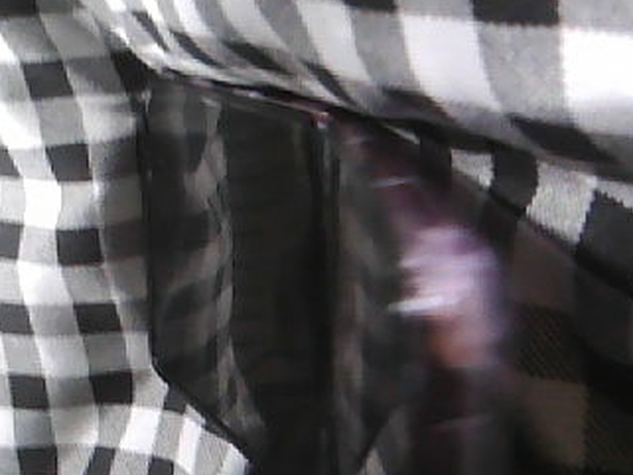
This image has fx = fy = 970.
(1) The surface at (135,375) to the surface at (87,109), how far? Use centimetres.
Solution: 6.2 cm
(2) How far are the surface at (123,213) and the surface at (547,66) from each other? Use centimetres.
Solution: 13.9 cm
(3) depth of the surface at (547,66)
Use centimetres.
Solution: 8.5 cm
